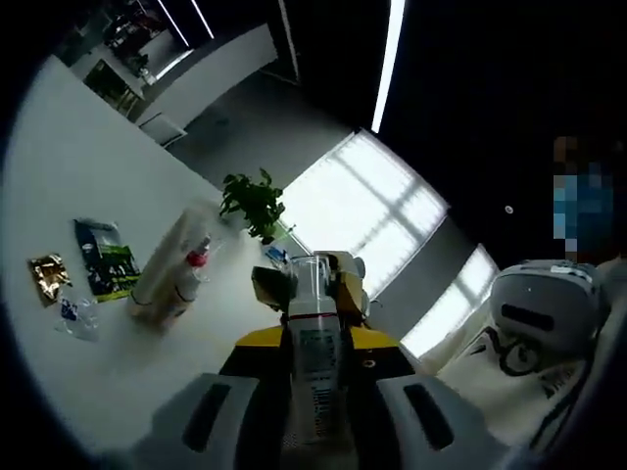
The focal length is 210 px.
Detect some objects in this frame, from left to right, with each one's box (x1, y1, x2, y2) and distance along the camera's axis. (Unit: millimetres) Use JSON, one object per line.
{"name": "bottle with red cap", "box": [158, 235, 211, 327], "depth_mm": 218}
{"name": "green potted plant", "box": [219, 168, 285, 244], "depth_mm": 961}

